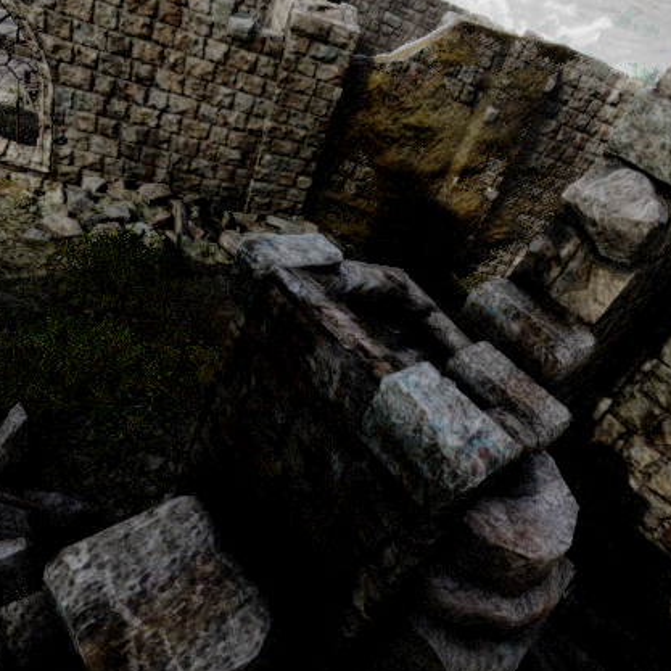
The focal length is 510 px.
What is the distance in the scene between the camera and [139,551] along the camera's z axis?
88.7 inches

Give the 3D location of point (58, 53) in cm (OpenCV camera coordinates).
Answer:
(-521, -539, 982)

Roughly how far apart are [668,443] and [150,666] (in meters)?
6.11

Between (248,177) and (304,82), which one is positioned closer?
(304,82)

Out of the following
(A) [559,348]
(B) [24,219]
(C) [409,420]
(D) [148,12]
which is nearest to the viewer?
(C) [409,420]

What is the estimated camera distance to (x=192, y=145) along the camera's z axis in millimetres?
11250

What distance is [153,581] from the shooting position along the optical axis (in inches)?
86.0

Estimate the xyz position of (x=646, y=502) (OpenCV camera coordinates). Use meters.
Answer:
(3.89, 2.06, 6.30)

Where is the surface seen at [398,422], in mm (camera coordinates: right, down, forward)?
(225, 291, 1797)

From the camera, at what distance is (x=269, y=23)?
16.0 m

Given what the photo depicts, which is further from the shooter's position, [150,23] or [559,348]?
[150,23]

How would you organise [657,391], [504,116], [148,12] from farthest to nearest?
1. [504,116]
2. [148,12]
3. [657,391]

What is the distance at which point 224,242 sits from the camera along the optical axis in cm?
1109

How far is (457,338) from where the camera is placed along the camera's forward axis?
286 centimetres

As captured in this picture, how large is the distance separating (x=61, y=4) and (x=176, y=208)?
4.05 meters

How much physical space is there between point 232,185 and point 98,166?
9.14 feet

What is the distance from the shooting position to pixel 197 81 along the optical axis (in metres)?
10.4

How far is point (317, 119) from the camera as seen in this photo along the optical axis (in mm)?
10965

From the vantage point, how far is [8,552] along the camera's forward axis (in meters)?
4.37

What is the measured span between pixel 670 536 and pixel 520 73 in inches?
380

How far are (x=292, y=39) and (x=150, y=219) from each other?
4577 millimetres

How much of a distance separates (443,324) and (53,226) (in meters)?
9.22

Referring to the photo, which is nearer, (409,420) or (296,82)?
(409,420)
